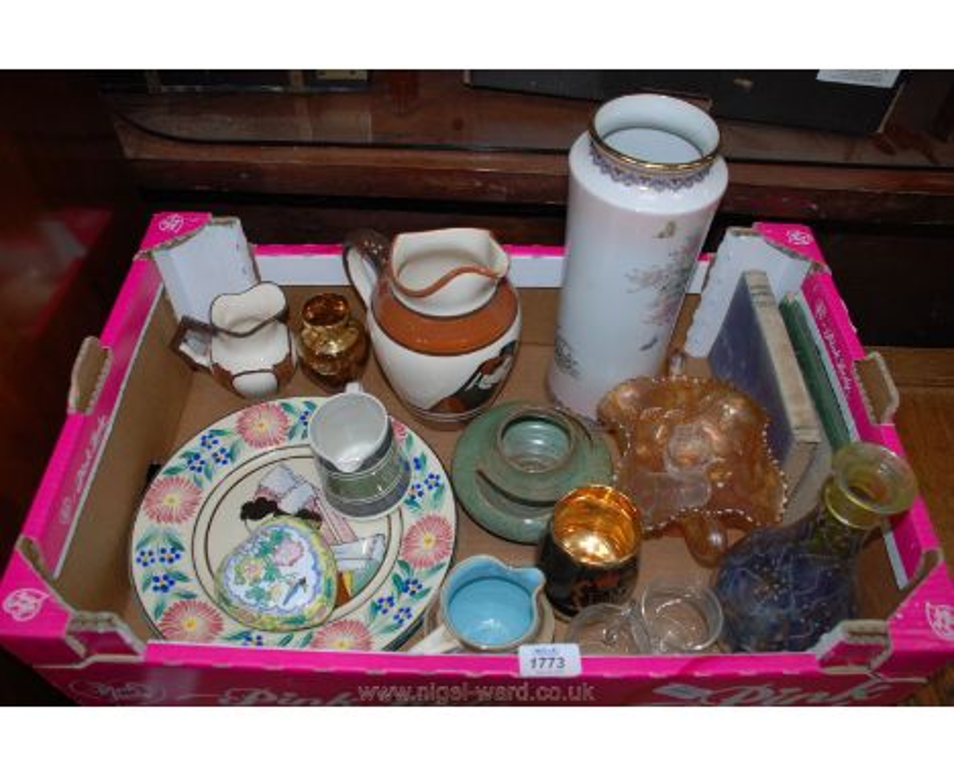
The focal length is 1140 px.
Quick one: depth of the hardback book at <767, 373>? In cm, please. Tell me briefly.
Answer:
It's roughly 91.9 centimetres from the lens.
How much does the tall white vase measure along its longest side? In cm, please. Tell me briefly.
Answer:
25.2 centimetres.
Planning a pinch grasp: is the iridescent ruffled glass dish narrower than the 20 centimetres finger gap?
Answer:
Yes
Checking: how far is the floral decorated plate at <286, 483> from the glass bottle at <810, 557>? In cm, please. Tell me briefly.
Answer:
approx 43.0 centimetres
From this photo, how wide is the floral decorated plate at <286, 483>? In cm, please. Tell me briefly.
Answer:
I'd put it at 25.8 centimetres.
